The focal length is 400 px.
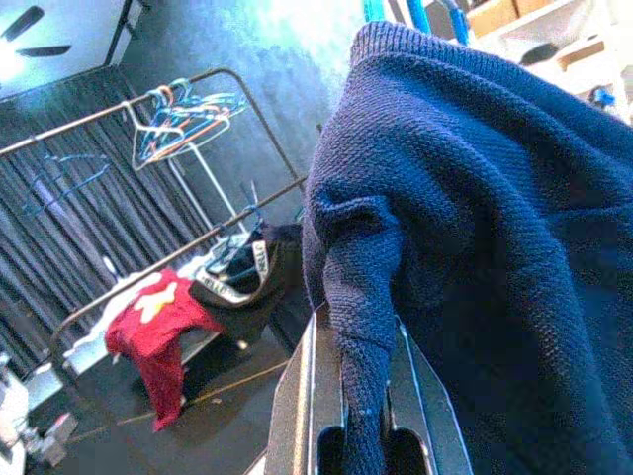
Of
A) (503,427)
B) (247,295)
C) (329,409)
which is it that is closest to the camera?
(329,409)

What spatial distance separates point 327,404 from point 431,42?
0.086 metres

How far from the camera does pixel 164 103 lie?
3.904 feet

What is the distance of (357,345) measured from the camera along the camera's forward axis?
7.3 cm

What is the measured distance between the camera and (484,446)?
0.096 metres

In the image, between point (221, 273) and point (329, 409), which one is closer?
point (329, 409)

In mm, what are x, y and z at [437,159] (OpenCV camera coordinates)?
(24, -16, 82)

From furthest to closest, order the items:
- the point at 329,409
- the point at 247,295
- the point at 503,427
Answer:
1. the point at 247,295
2. the point at 503,427
3. the point at 329,409

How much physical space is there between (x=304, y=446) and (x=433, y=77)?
0.268ft

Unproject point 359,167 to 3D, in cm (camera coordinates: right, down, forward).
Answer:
(0.8, -1.4, 8.2)

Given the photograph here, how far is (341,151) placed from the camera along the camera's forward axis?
8.6 cm

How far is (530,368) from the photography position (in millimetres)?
84

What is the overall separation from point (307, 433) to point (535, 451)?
0.190 ft

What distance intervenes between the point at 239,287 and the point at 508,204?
1112 mm

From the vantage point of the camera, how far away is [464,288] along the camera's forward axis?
94mm

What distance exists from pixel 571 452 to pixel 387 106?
0.269 ft

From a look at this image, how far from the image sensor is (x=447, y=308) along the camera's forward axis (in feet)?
0.316

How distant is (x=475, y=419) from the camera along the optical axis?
9.7 centimetres

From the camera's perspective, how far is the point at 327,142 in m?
0.092

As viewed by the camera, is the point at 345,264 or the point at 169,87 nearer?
the point at 345,264

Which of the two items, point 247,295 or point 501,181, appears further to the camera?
point 247,295

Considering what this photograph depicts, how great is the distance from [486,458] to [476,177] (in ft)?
0.218

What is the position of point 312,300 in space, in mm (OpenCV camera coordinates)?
(-2, 16, 103)
